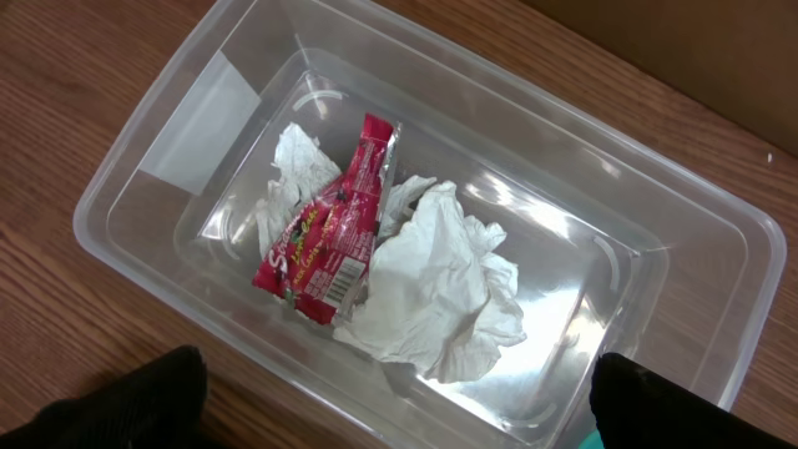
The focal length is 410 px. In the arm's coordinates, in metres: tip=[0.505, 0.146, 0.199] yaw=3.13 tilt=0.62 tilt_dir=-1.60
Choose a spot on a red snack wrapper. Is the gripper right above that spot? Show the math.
Red snack wrapper: pixel (314, 267)
Spot straight below the gripper: (394, 321)
Error right in the image ~ -0.052 m
Error up in the image ~ 0.034 m
Image right, in the arm's axes = (cos(yaw), sin(yaw)) = (cos(3.13), sin(3.13)) = (-1.000, 0.012)
Image up, in the arm's axes = (-sin(yaw), cos(yaw)) = (-0.012, -1.000)
Move = error right * image right + error up * image up = -0.052 * (-1.000, 0.012) + 0.034 * (-0.012, -1.000) = (0.052, -0.035) m
Goal = tip + move = (0.505, 0.146) + (0.052, -0.035) = (0.557, 0.111) m
Distance to move = sqrt(0.052**2 + (-0.035)**2) = 0.063 m
Lined up (within 0.02 m)? 0.063 >= 0.02, so no
